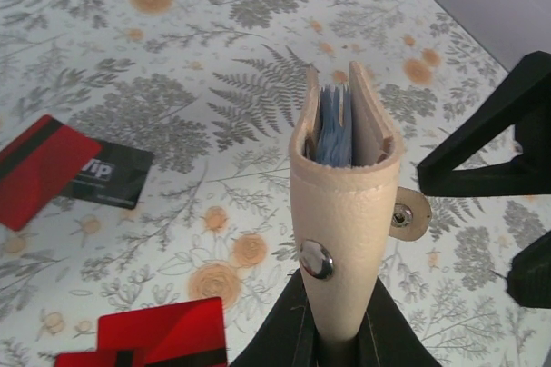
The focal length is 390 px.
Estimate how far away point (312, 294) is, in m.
0.069
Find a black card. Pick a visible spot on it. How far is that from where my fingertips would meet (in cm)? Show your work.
Where the fingertips would meet: at (337, 290), depth: about 9.5 cm
Black card: at (110, 181), depth: about 31.7 cm
Ahead = object depth - fingertip depth = 31.7 - 9.5 = 22.2 cm
Right of the fingertips: about -18.0 cm
Down from the fingertips: about -0.7 cm
Straight-line distance = sqrt(ahead^2 + right^2 + down^2) = sqrt(22.2^2 + (-18.0)^2 + (-0.7)^2) = 28.6 cm
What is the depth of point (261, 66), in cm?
42.8
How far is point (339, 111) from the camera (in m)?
0.086
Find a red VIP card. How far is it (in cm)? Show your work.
Location: (8, 190)
Edges: (5, 148), (53, 197)
Apparent size = sqrt((53 - 5)^2 + (197 - 148)^2) = 69 px
True size: about 5.5 cm
Depth = focal length * true size / apparent size = 390 * 5.5 / 69 = 31.1 cm
